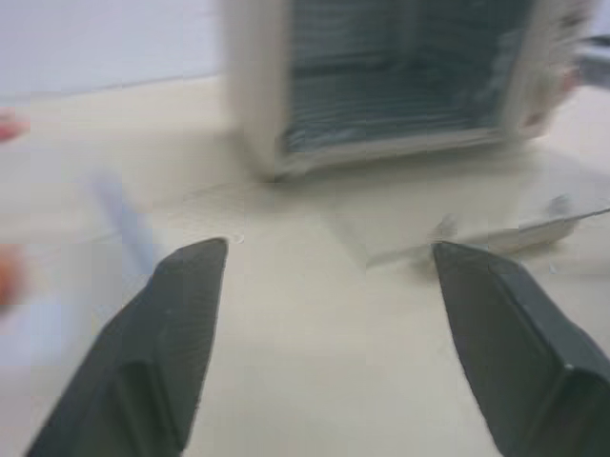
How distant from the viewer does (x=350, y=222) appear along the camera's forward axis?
0.28 m

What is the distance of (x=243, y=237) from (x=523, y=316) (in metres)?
0.21

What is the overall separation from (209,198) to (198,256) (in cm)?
23.1

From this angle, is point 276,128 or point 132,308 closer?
point 132,308

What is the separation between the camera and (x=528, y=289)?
69mm

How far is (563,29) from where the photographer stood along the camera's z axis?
1.023ft

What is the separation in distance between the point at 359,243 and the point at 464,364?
0.601 feet

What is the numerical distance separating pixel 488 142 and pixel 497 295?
1.124 ft

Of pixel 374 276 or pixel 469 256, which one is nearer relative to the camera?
pixel 469 256

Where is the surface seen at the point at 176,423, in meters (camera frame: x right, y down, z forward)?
(-0.023, 0.034, 0.066)

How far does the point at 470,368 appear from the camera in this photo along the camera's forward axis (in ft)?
0.25

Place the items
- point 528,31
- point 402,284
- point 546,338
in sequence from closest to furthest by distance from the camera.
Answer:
point 546,338
point 402,284
point 528,31

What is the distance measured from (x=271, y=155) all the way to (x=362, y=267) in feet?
0.44

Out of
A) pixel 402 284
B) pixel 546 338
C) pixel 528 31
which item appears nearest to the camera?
pixel 546 338

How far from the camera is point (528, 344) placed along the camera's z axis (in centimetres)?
6.3

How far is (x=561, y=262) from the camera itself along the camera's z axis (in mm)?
251

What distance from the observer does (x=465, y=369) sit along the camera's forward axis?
79 mm

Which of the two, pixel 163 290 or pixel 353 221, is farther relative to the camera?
pixel 353 221

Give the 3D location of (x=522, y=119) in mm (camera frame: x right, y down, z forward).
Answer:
(209, -107, 357)

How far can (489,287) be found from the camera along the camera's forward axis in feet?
0.24

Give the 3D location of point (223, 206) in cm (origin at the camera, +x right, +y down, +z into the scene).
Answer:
(-6.4, -1.9, 29.7)

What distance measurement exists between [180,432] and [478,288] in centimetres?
6.3

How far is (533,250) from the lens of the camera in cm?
26.0
